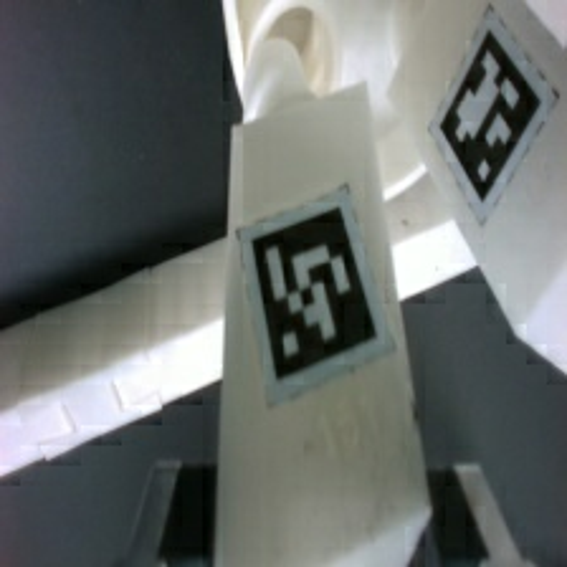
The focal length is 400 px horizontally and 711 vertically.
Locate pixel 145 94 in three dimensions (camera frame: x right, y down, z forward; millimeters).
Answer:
(-55, -40, 156)

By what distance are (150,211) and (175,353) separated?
0.123 feet

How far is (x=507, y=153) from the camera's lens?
111 mm

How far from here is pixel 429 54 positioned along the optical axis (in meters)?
0.132

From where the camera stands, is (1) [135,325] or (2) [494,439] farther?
(2) [494,439]

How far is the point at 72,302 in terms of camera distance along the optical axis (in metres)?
0.183

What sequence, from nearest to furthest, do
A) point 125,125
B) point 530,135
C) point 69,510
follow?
point 530,135 → point 125,125 → point 69,510

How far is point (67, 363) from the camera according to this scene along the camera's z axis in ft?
0.548

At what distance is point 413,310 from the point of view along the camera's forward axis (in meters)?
0.234

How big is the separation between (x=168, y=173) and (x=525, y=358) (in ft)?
0.802

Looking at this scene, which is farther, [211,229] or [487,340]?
[487,340]

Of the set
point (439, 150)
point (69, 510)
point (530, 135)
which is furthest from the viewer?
point (69, 510)

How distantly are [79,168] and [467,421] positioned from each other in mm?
263

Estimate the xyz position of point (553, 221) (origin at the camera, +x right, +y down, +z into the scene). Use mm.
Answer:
(67, -8, 102)

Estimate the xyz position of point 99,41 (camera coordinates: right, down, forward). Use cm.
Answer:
(-6.8, -4.8, 14.5)

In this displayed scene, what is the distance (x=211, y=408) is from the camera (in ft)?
0.754

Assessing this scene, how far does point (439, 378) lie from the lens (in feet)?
0.865

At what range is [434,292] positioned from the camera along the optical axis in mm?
232

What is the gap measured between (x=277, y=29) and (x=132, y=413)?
109 mm

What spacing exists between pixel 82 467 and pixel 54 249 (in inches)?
3.43

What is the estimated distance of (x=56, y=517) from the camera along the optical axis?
0.237 meters

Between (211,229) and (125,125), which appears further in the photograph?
(211,229)

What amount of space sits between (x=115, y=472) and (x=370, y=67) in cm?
18.8
